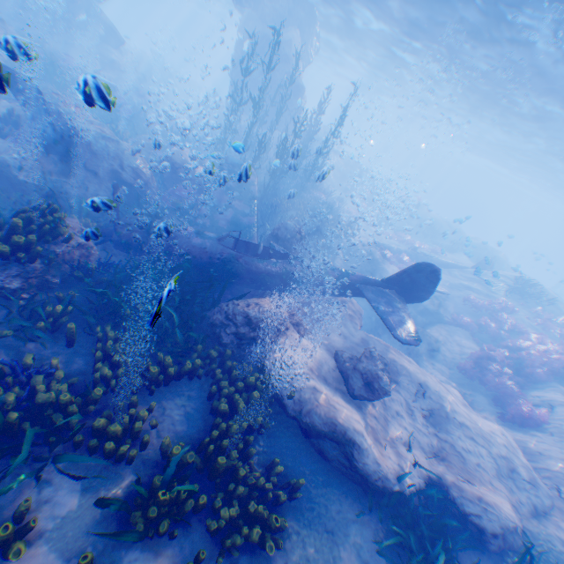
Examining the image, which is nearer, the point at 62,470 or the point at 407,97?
the point at 62,470

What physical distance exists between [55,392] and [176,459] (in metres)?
2.25

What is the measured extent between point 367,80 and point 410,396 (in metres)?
44.5

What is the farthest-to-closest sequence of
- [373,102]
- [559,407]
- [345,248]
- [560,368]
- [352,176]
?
1. [373,102]
2. [352,176]
3. [345,248]
4. [560,368]
5. [559,407]

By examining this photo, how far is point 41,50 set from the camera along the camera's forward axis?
51.2ft

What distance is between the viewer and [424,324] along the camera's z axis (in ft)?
57.1

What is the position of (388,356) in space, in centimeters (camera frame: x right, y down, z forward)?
(343, 240, 910)

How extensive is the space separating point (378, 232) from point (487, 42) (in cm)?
1440

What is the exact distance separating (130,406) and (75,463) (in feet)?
3.46

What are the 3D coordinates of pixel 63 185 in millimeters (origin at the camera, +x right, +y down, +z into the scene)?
(-7620, -3371, 9852)

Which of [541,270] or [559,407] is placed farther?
[541,270]

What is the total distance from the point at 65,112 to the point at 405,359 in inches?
625

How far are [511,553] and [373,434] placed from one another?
3377 mm

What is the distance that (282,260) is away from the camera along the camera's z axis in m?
9.19

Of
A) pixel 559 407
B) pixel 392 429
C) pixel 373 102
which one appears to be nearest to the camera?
pixel 392 429

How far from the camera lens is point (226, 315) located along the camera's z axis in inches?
282

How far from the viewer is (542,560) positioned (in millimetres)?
5883

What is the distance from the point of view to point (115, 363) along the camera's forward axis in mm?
5527

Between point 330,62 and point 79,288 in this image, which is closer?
point 79,288

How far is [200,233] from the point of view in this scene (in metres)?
9.05

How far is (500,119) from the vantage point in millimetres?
25922

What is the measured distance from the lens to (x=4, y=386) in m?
4.54

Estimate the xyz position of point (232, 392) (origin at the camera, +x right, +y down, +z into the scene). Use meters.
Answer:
(-1.06, 2.36, 6.01)
